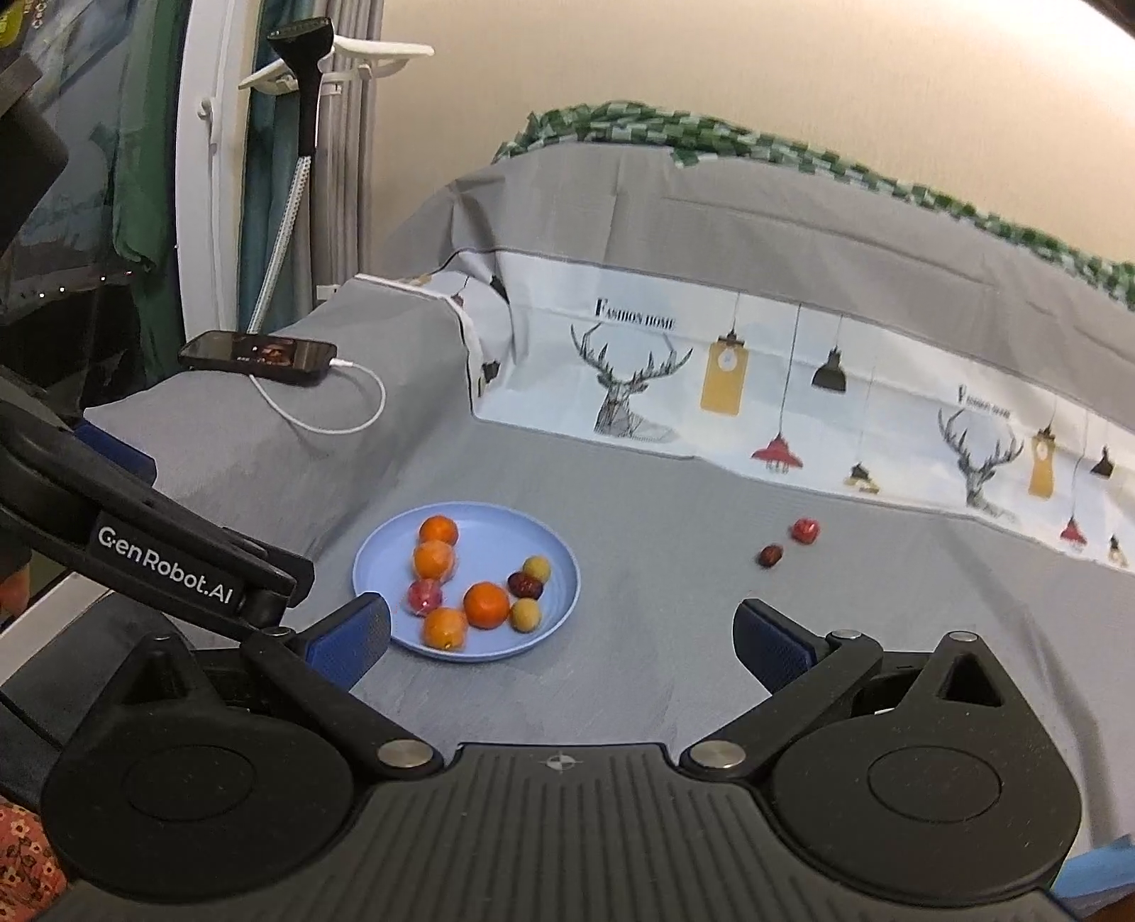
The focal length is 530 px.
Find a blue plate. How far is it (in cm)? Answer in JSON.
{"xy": [560, 561], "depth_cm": 48.2}
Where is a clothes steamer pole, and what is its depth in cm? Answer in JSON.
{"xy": [308, 118], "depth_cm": 67.3}
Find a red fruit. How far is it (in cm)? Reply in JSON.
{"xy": [804, 530], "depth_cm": 56.3}
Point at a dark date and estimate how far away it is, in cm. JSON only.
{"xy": [771, 554], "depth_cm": 52.9}
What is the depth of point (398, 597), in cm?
43.2
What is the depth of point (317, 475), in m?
0.44
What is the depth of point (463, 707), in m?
0.36
